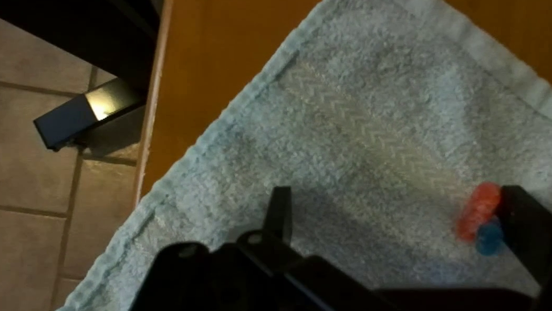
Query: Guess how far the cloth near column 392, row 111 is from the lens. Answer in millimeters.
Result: 171
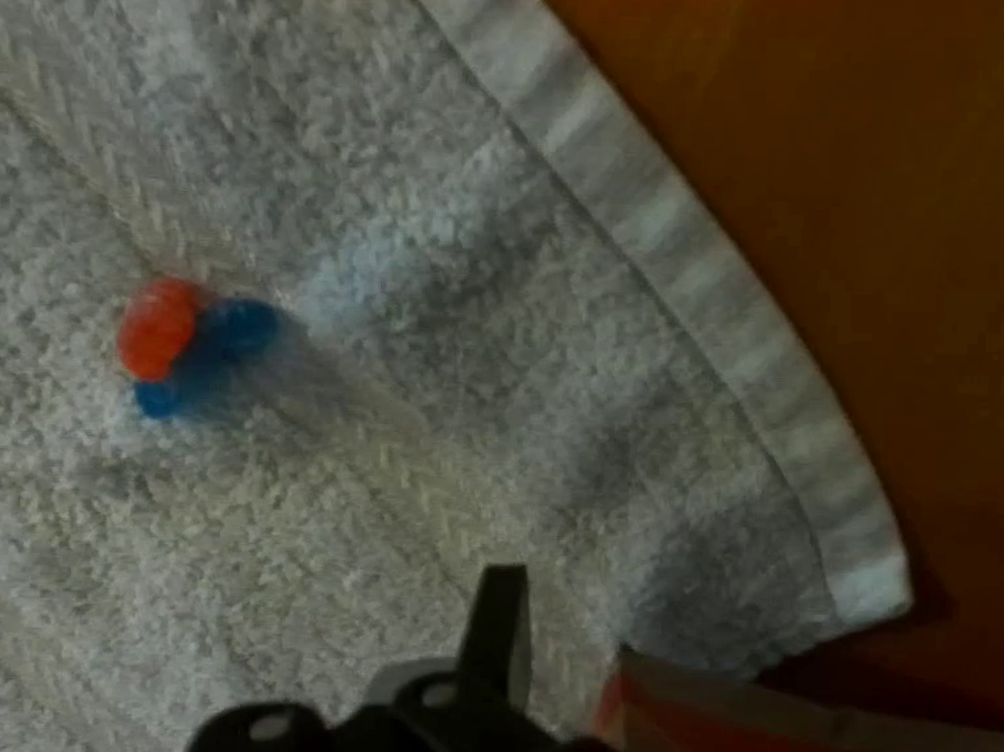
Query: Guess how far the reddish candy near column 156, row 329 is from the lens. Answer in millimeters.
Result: 158
